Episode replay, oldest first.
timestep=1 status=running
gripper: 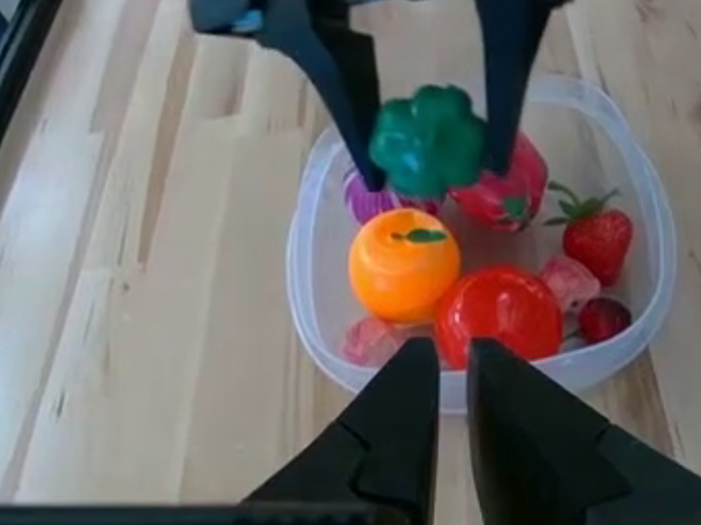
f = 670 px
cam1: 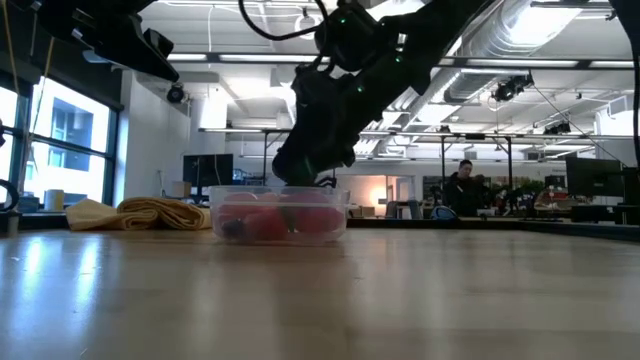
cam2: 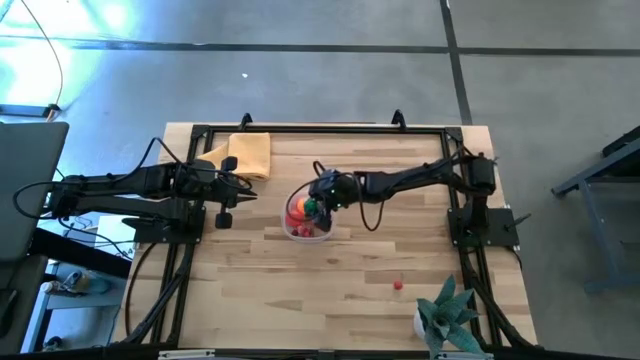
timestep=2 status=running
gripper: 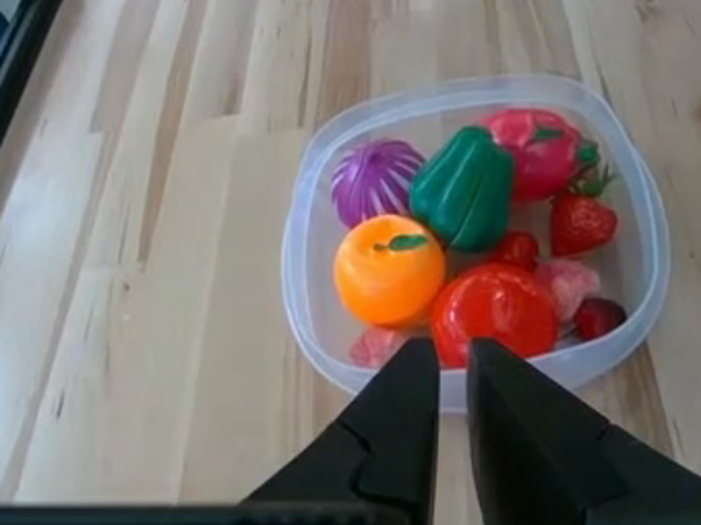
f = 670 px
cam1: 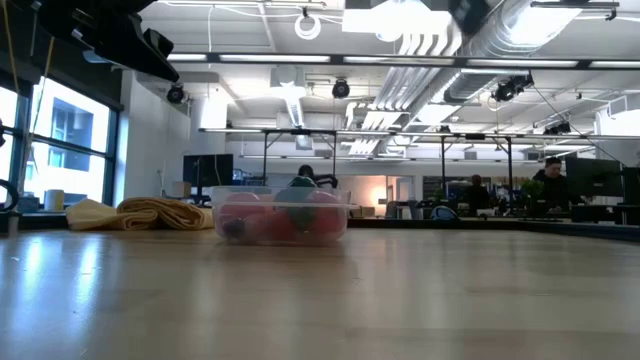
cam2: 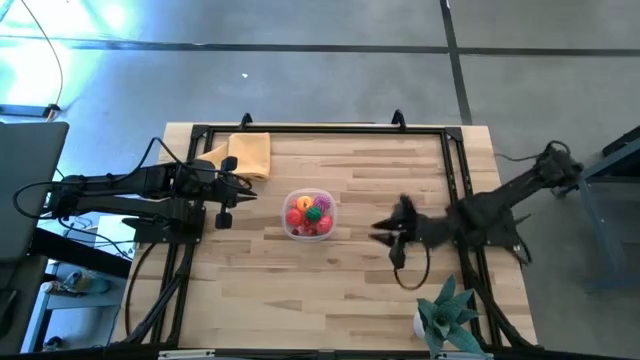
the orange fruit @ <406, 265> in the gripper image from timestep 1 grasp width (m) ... 0.047
